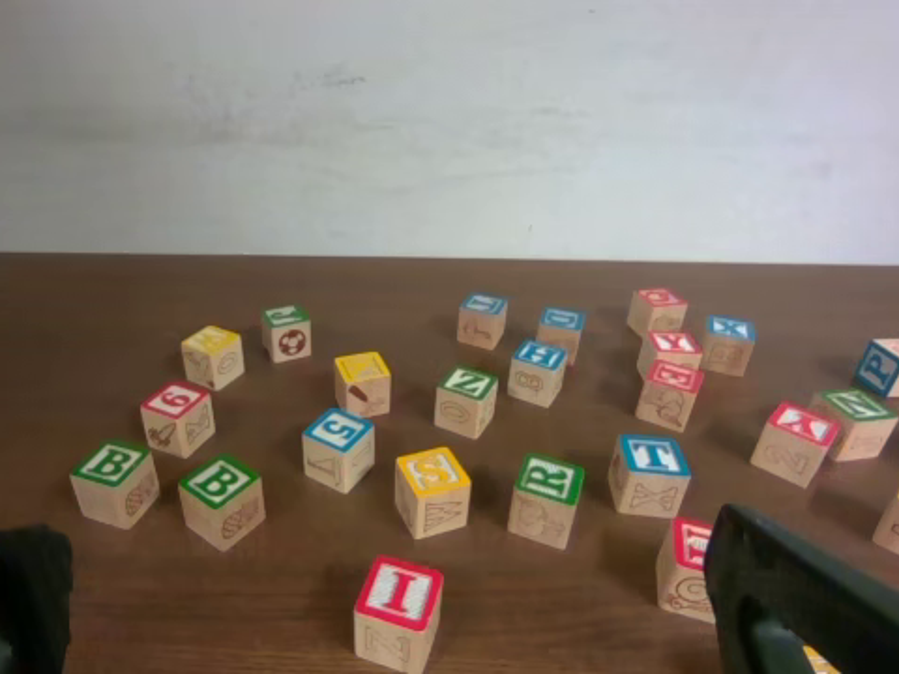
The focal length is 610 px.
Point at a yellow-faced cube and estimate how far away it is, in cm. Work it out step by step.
Pixel: (212, 352)
Endpoints: (209, 326), (217, 387)
Apparent size = sqrt((217 - 209)^2 + (387 - 326)^2) = 62 px
Actual size: about 4.5 cm
Distance = focal length * actual size / apparent size = 610 * 4.5 / 62 = 44.3 cm
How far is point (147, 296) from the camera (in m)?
0.554
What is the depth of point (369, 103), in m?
0.556
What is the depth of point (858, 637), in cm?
6.3
